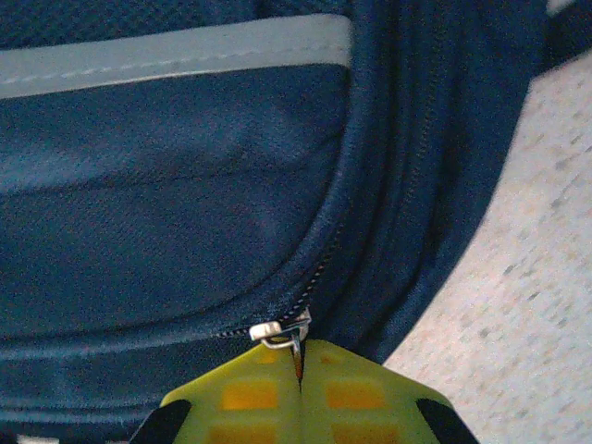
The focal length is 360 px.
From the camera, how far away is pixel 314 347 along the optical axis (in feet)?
0.277

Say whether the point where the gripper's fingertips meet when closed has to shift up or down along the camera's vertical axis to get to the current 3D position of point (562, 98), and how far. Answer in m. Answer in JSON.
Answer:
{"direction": "up", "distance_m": 0.092}

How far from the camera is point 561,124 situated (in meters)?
0.162

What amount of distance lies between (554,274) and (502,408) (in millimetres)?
68

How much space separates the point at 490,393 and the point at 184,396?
162 mm

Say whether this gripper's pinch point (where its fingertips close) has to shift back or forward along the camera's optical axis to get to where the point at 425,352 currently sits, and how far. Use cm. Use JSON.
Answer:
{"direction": "forward", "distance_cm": 8.1}

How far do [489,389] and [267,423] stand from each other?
0.512 ft

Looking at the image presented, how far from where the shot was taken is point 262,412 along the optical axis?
0.060 metres

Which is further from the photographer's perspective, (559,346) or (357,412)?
(559,346)

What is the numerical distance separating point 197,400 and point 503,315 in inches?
6.13

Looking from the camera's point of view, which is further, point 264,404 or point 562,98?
point 562,98

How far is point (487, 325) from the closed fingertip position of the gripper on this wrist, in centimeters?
11.7

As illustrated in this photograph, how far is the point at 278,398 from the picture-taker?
0.210ft

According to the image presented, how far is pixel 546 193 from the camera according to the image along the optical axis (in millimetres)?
164

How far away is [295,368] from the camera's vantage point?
2.99 inches

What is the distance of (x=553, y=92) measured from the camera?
161 mm

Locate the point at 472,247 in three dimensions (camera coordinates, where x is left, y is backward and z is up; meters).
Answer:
(-0.082, -0.169, -0.010)

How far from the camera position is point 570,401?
0.547 ft

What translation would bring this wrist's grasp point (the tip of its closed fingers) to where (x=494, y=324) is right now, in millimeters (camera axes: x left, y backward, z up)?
(-91, -76, -12)

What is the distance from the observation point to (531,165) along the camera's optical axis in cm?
16.4

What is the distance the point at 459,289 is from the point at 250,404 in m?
0.136

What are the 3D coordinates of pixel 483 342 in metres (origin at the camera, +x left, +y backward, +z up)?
(-0.088, -0.170, -0.055)

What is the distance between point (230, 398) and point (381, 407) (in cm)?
2.7

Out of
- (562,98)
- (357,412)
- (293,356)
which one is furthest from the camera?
(562,98)

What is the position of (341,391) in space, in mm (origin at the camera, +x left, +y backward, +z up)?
(-8, -68, -31)

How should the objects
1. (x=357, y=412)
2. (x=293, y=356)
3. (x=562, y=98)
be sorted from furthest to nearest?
(x=562, y=98) → (x=293, y=356) → (x=357, y=412)

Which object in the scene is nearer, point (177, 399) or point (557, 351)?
point (177, 399)
